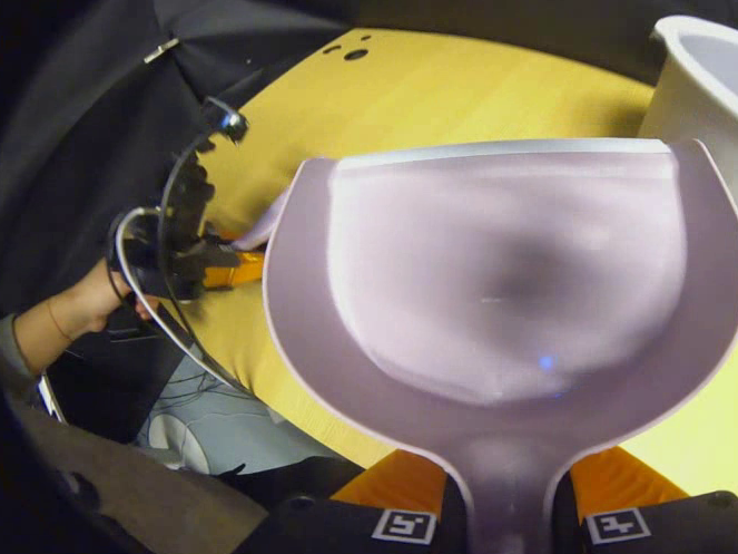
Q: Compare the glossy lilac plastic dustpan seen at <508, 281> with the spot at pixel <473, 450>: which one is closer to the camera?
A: spot at pixel <473, 450>
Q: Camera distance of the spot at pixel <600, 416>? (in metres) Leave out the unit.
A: 0.102
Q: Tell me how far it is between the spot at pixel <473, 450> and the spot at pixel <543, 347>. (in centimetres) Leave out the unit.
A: 6.3
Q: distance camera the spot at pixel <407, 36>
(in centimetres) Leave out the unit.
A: 59.5
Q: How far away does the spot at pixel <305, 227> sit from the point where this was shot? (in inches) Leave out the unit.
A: 7.3
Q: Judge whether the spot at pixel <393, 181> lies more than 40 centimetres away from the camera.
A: No.
